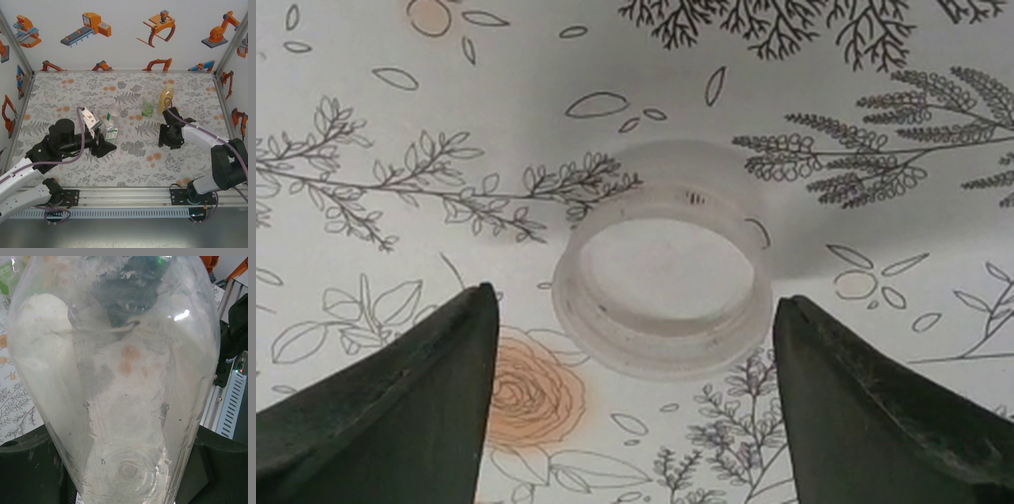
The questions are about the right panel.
Tell me how far the end effector's fingertips are from the pale whitish bottle cap near (661, 283). Give it in meters. Reply in plain English. -> The distance from the fingertips to the pale whitish bottle cap near (661, 283) is 0.013 m.
